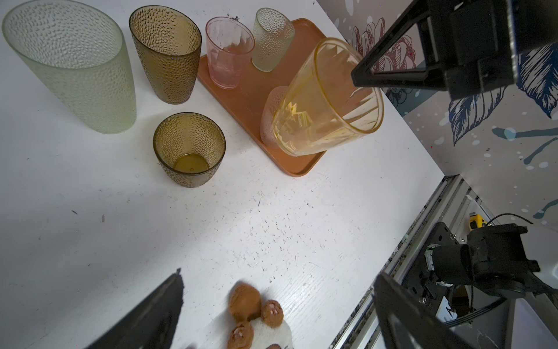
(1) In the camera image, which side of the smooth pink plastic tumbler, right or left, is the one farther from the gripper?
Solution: left
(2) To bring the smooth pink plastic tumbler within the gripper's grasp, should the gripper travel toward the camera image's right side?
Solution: no
